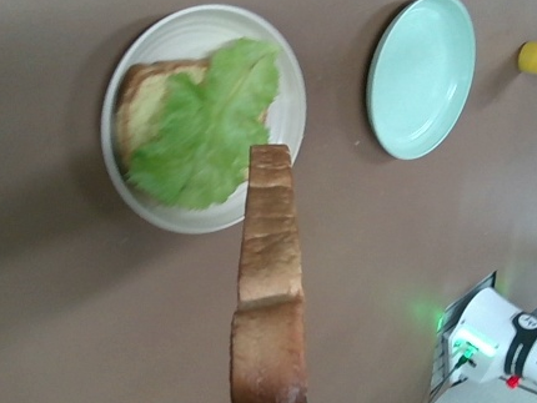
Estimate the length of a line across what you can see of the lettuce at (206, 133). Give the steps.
Physical size ≈ 16.3 cm
Edge pixels: (173, 205), (250, 40)
Size in pixels = √((250 - 173)² + (205 - 40)²) = 182 px
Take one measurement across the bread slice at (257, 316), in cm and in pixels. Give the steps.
Physical size ≈ 1.9 cm
Edge pixels: (234, 316), (302, 316)
Size in pixels = 302 - 234 = 68 px
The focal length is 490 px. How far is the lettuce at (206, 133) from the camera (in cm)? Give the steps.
Depth = focal length · physical size / size in pixels = 490 · 16.3 / 182 = 43.9 cm
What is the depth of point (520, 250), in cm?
109.7
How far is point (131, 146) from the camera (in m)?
0.384
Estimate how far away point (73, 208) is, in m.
0.395
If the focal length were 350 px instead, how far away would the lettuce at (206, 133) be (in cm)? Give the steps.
Depth = focal length · physical size / size in pixels = 350 · 16.3 / 182 = 31.3 cm
